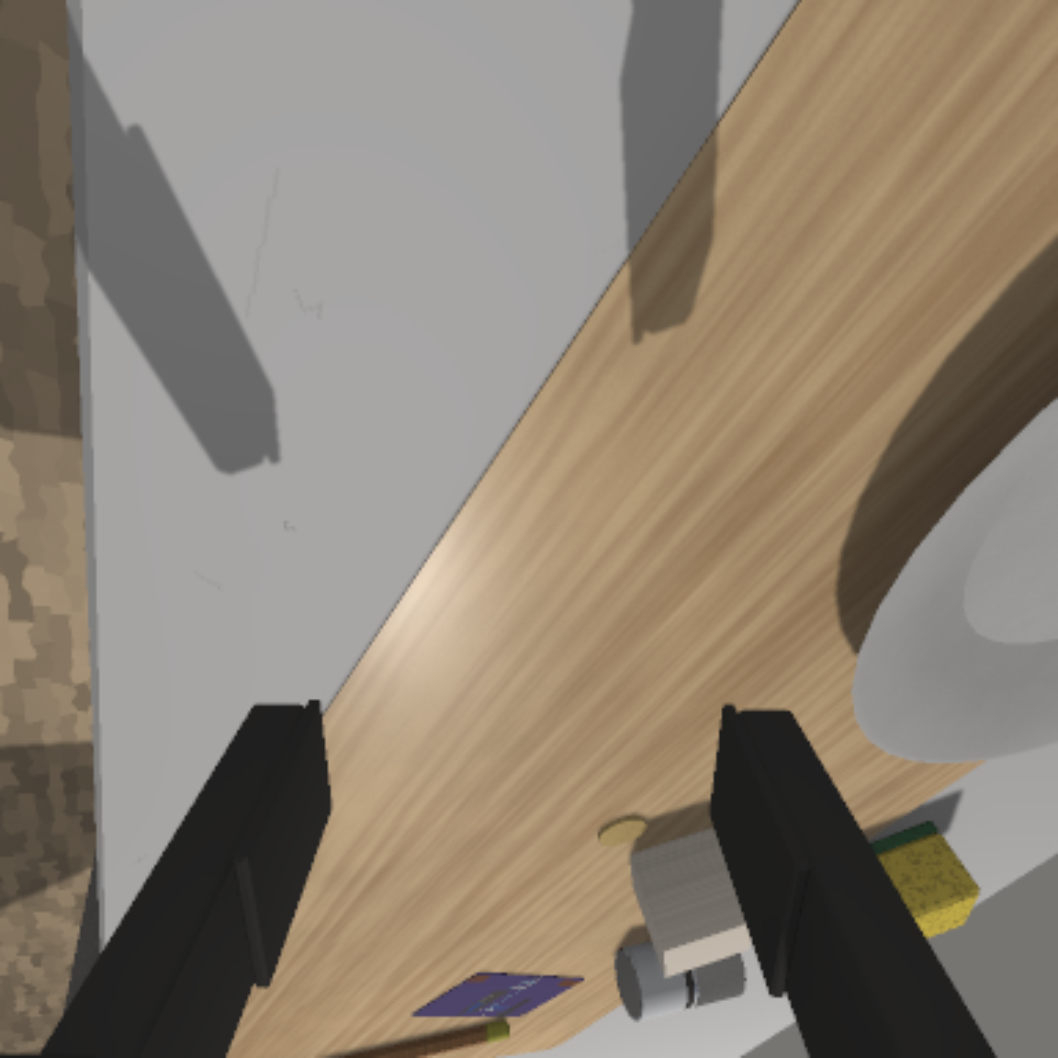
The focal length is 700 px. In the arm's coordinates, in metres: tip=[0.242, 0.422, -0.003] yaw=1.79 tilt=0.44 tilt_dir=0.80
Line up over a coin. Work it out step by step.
Coin: pixel (621, 830)
Where the gripper would land: (465, 558)
Gap right in the picture ≈ 0.054 m
Gap up in the picture ≈ -0.159 m
Picture right, in the arm's axes = (cos(yaw), sin(yaw)) = (cos(1.79), sin(1.79)) = (-0.217, 0.976)
Picture up, in the arm's axes = (-sin(yaw), cos(yaw)) = (-0.976, -0.217)
Move = gap right × picture right + gap up × picture up = 0.054 × (-0.217, 0.976) + (-0.159) × (-0.976, -0.217) = (0.143, 0.087) m
New position = tip + move = (0.242, 0.422) + (0.143, 0.087) = (0.385, 0.509) m
Length of the move = √(0.143² + 0.087²) = 0.167 m
Lined up before the move (within 0.02 m)? 0.167 ≥ 0.02, so no
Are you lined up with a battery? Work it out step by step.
Battery: pixel (679, 990)
Where the gripper would land: (465, 558)
Gap right in the picture ≈ 0.091 m
Gap up in the picture ≈ -0.305 m
Picture right, in the arm's axes = (cos(yaw), sin(yaw)) = (cos(1.79), sin(1.79)) = (-0.217, 0.976)
Picture up, in the arm's axes = (-sin(yaw), cos(yaw)) = (-0.976, -0.217)
Move = gap right × picture right + gap up × picture up = 0.091 × (-0.217, 0.976) + (-0.305) × (-0.976, -0.217) = (0.278, 0.155) m
New position = tip + move = (0.242, 0.422) + (0.278, 0.155) = (0.520, 0.577) m
Length of the move = √(0.278² + 0.155²) = 0.318 m
Lined up (within 0.02 m)? 0.318 ≥ 0.02, so no
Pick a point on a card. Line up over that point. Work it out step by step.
Card: pixel (497, 996)
Where the gripper would land: (465, 558)
Gap right in the picture ≈ 0.001 m
Gap up in the picture ≈ -0.331 m
Picture right, in the arm's axes = (cos(yaw), sin(yaw)) = (cos(1.79), sin(1.79)) = (-0.217, 0.976)
Picture up, in the arm's axes = (-sin(yaw), cos(yaw)) = (-0.976, -0.217)
Move = gap right × picture right + gap up × picture up = 0.001 × (-0.217, 0.976) + (-0.331) × (-0.976, -0.217) = (0.323, 0.073) m
New position = tip + move = (0.242, 0.422) + (0.323, 0.073) = (0.565, 0.495) m
Length of the move = √(0.323² + 0.073²) = 0.331 m
Lined up before the move (within 0.02 m)? 0.331 ≥ 0.02, so no
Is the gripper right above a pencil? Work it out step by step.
Pencil: pixel (442, 1042)
Where the gripper would land: (465, 558)
Gap right in the picture ≈ -0.033 m
Gap up in the picture ≈ -0.372 m
Picture right, in the arm's axes = (cos(yaw), sin(yaw)) = (cos(1.79), sin(1.79)) = (-0.217, 0.976)
Picture up, in the arm's axes = (-sin(yaw), cos(yaw)) = (-0.976, -0.217)
Move = gap right × picture right + gap up × picture up = -0.033 × (-0.217, 0.976) + (-0.372) × (-0.976, -0.217) = (0.370, 0.049) m
New position = tip + move = (0.242, 0.422) + (0.370, 0.049) = (0.612, 0.471) m
Length of the move = √(0.370² + 0.049²) = 0.373 m
Lined up (within 0.02 m)? 0.373 ≥ 0.02, so no
